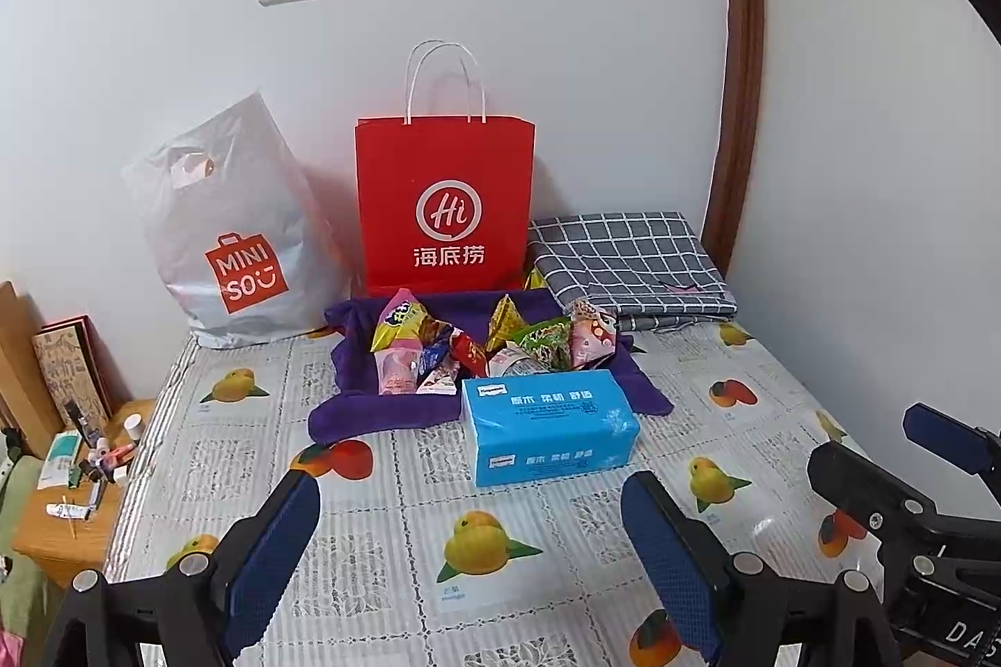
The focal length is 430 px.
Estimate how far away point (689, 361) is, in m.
0.548
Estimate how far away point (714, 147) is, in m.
0.684
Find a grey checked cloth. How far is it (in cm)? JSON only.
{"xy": [642, 267], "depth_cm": 65.9}
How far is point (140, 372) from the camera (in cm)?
66.5
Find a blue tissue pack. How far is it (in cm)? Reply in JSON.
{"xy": [545, 424], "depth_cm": 36.3}
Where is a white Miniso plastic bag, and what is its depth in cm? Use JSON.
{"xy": [239, 239], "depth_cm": 44.3}
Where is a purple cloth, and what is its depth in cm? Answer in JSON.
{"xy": [356, 411], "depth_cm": 41.0}
